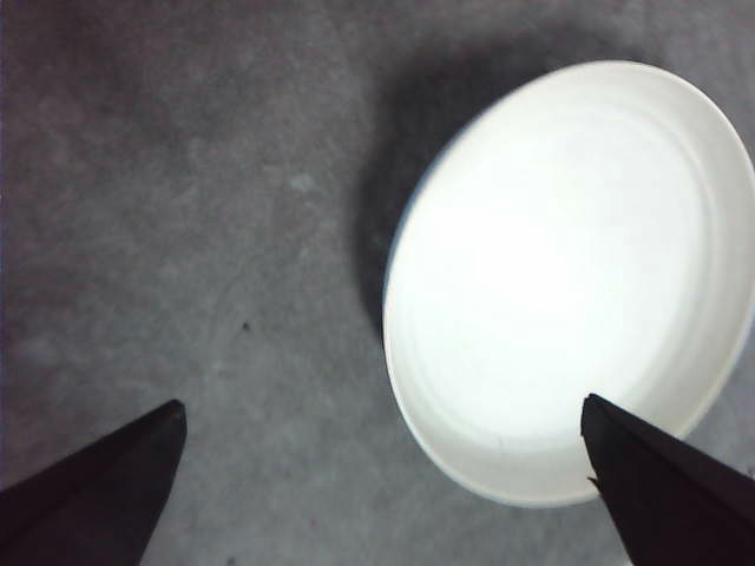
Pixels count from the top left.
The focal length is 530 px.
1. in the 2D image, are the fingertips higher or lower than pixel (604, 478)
higher
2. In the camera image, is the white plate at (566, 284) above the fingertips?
yes
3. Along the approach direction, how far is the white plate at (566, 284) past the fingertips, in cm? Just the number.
14.6
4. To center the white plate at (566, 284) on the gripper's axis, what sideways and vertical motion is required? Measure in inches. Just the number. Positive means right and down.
(+3.5, +0.9)
